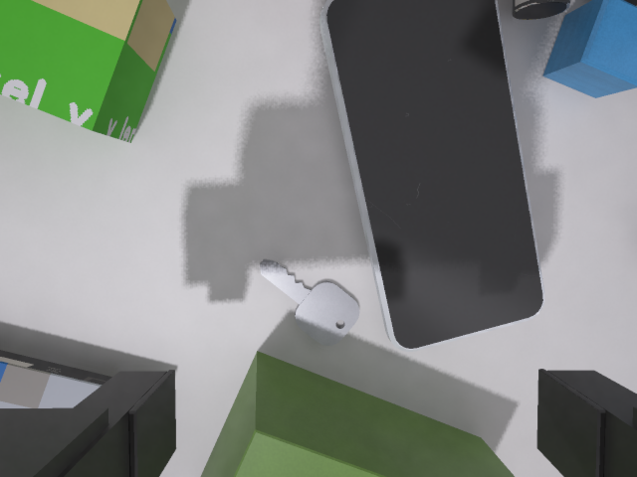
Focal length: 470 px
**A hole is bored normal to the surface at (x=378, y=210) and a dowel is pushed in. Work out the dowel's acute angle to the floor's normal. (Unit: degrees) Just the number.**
0

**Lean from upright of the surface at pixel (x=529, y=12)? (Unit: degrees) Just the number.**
0

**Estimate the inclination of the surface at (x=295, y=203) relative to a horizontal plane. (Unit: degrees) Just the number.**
0

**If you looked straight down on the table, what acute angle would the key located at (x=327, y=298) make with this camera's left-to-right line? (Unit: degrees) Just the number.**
40

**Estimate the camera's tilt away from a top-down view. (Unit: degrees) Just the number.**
10

